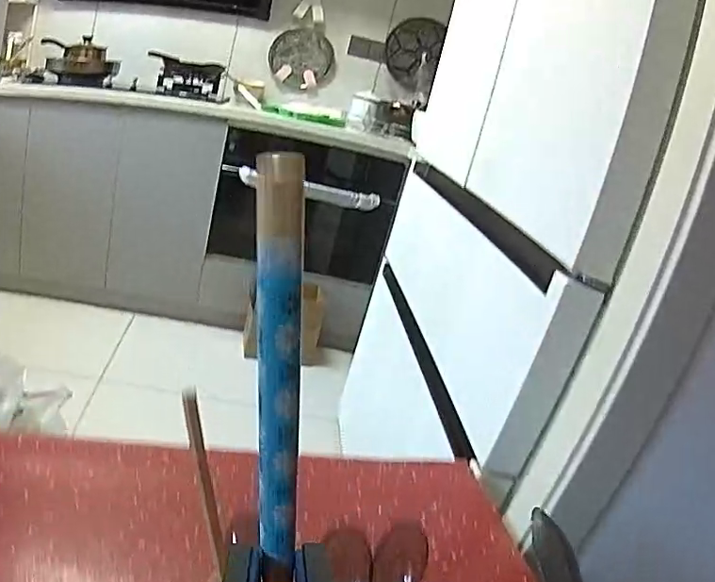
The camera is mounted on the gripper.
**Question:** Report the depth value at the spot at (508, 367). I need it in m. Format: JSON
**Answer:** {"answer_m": 0.72}

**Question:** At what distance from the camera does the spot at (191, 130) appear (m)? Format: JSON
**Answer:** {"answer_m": 1.79}

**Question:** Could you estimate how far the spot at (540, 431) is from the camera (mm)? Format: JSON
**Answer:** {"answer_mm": 692}

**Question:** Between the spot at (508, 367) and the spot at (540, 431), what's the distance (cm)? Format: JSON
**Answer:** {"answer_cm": 9}

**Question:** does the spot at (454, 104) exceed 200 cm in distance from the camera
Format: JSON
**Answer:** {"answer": false}

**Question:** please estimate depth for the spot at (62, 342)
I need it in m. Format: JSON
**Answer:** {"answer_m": 1.70}

